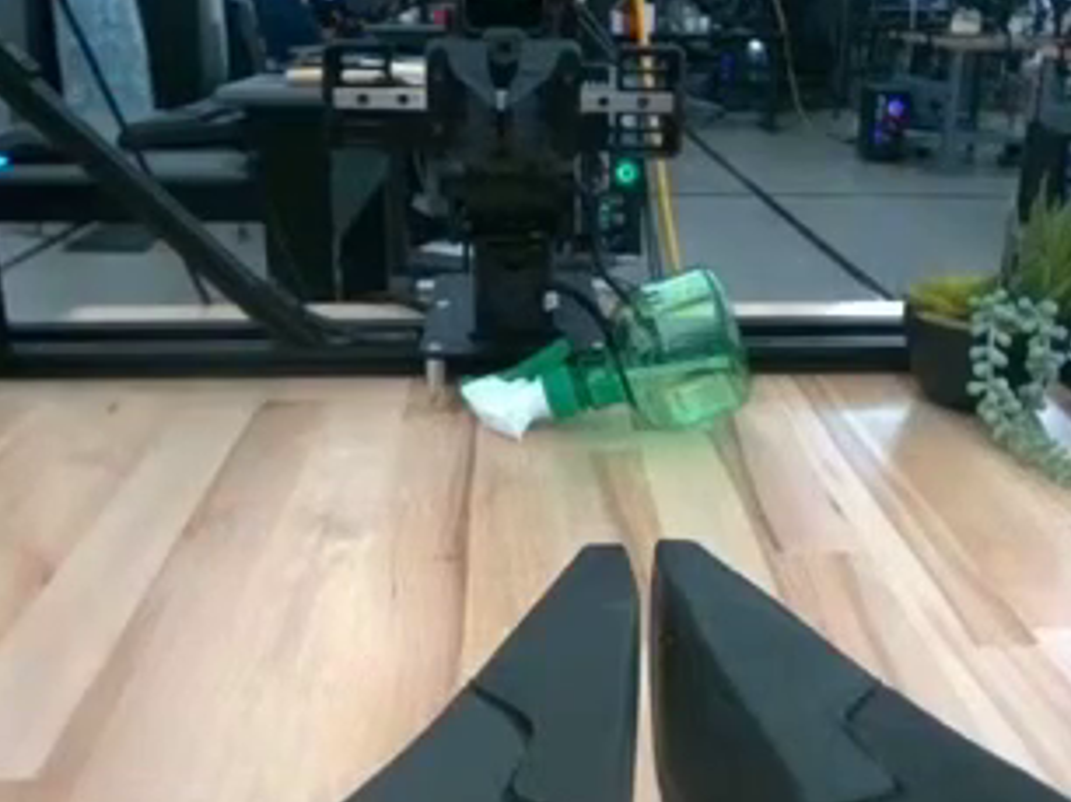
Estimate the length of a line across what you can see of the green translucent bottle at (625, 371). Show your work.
Real size ≈ 11.9 cm
Endpoints: (549, 397), (738, 334)
Size in pixels = √((738 − 549)² + (397 − 334)²) = 199 px
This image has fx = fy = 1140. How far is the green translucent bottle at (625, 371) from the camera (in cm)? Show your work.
Depth = focal length × real size / size in pixels = 1140 × 11.9 / 199 = 68.2 cm
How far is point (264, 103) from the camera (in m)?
1.182
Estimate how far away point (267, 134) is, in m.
1.200
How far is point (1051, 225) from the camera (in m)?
0.668
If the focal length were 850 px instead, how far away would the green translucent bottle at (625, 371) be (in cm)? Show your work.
Depth = focal length × real size / size in pixels = 850 × 11.9 / 199 = 50.8 cm
